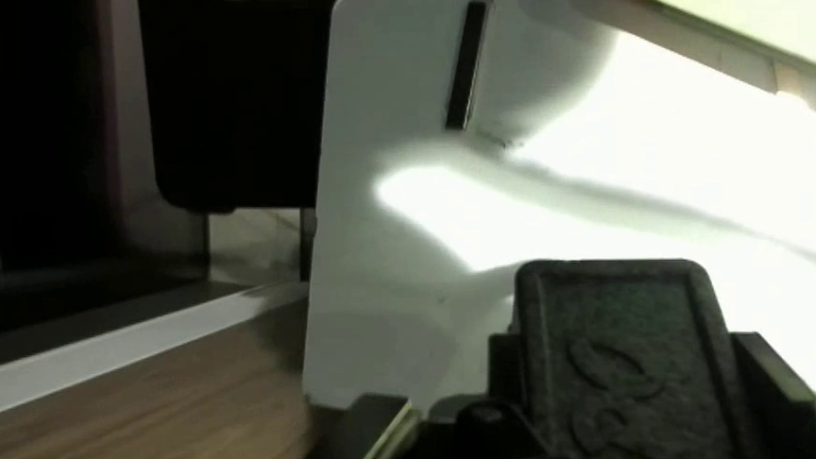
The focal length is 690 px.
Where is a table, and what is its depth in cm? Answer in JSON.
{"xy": [388, 248], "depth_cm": 33.1}
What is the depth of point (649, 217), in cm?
29.5
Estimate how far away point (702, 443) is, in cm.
13.9
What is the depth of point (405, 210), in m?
0.328
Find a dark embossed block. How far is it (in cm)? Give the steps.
Pixel: (651, 414)
Edge pixels: (517, 399), (740, 386)
Span in pixels = sqrt((740 - 517)^2 + (399 - 386)^2) = 223 px
Physical span: about 4.8 cm
Depth = focal length * physical span / span in pixels = 690 * 4.8 / 223 = 14.9 cm
